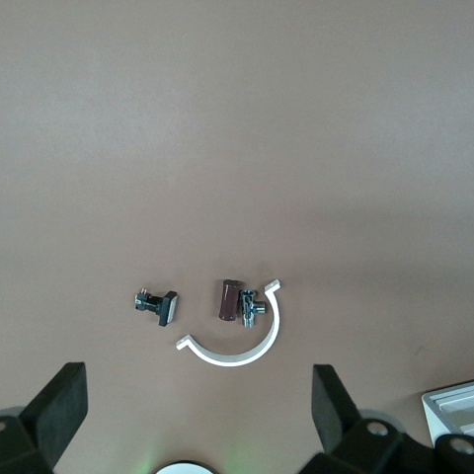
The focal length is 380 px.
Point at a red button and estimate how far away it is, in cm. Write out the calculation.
Location: (230, 299)
Opposite edges: (228, 321), (233, 281)
Size in pixels = √((233 - 228)² + (321 - 281)²) = 40 px
True size ≈ 6.6 cm
Distance = focal length · true size / size in pixels = 380 · 6.6 / 40 = 62.7 cm
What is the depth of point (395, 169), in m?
0.579
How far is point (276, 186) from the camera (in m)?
0.590
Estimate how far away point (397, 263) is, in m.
0.609
